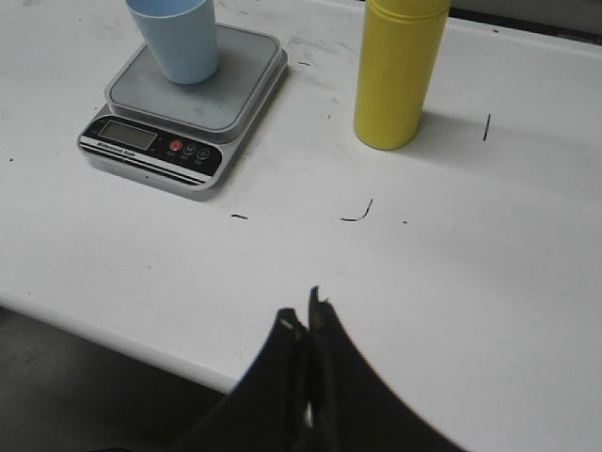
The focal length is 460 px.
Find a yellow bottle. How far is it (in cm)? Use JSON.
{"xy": [402, 28], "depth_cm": 33.3}
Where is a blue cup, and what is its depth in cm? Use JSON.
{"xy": [176, 27], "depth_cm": 39.1}
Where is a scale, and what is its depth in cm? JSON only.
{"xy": [164, 134], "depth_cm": 44.6}
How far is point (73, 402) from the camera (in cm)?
95.9
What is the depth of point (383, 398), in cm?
7.3
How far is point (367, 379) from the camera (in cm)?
7.9
